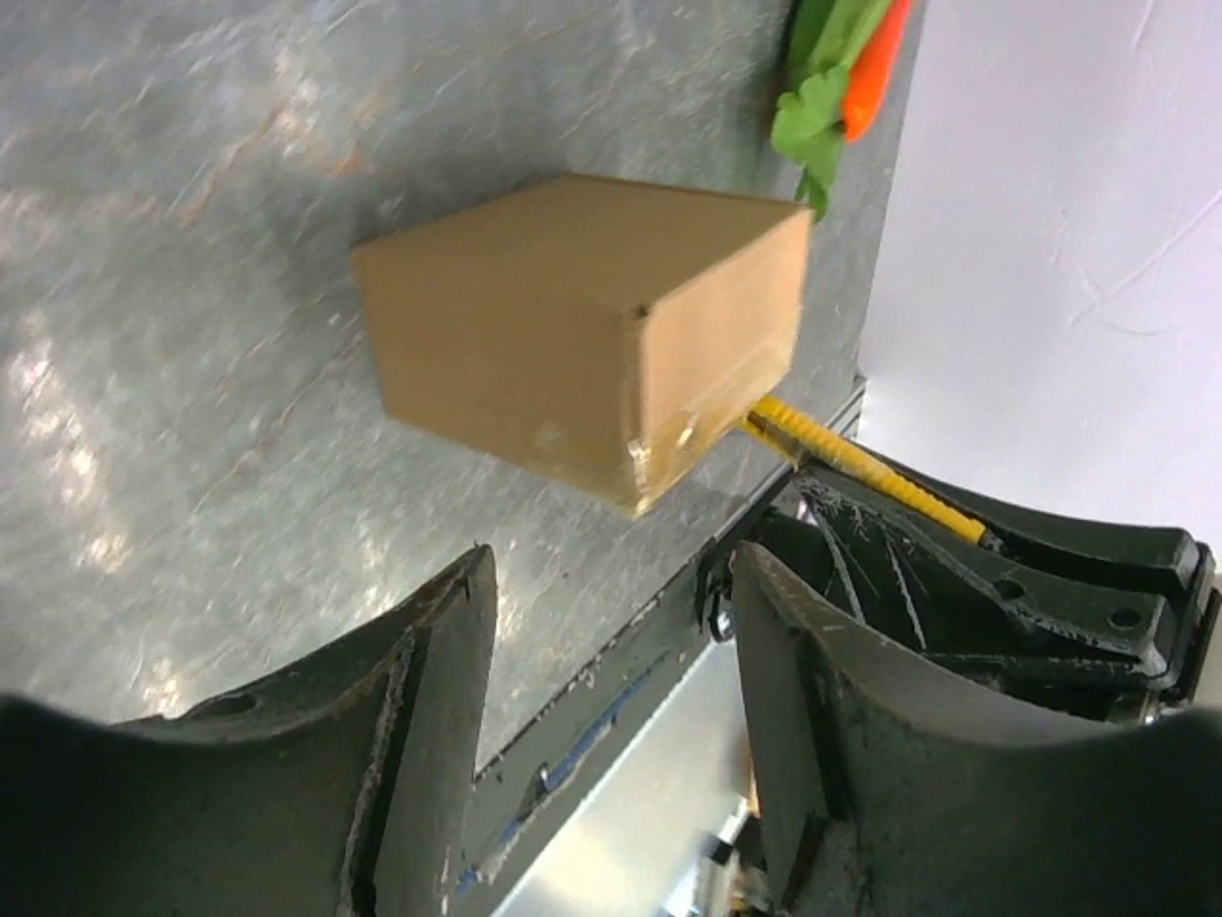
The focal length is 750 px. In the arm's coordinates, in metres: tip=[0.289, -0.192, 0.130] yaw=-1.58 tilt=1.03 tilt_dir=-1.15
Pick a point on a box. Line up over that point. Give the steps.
Box: pixel (583, 325)
Going straight down, the gripper lands at: (241, 414)
Error right in the image ≈ 0.046 m
Error up in the image ≈ 0.028 m
Image right, in the arm's axes = (cos(yaw), sin(yaw)) = (cos(-1.58), sin(-1.58)) = (-0.009, -1.000)
Image up, in the arm's axes = (-sin(yaw), cos(yaw)) = (1.000, -0.009)
Move = error right · image right + error up · image up = 0.046 · (-0.009, -1.000) + 0.028 · (1.000, -0.009) = (0.028, -0.046) m
New position = tip + move = (0.289, -0.192) + (0.028, -0.046) = (0.317, -0.238) m
Length of the move = √(0.028² + (-0.046)²) = 0.054 m
Lined up before moving (within 0.02 m)? 0.054 ≥ 0.02, so no
